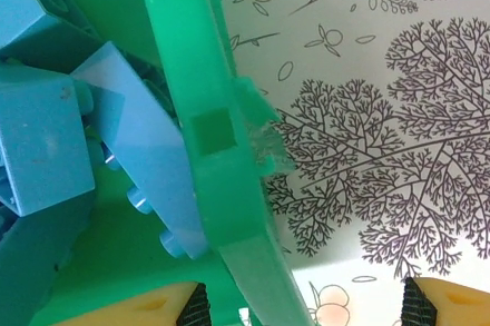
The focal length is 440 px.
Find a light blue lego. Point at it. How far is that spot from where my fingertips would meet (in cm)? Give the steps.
Where the fingertips would meet: at (306, 299), depth ≈ 9.3 cm
Light blue lego: at (135, 124), depth ≈ 11.8 cm
Forward = object depth - fingertip depth = 11.8 - 9.3 = 2.5 cm
Right of the fingertips ≈ -4.6 cm
Down from the fingertips ≈ -3.8 cm
Straight-line distance = √(forward² + right² + down²) = √(2.5² + (-4.6)² + (-3.8)²) = 6.5 cm
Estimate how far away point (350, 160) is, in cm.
14.6
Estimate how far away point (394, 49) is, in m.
0.15
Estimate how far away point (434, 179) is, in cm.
14.3
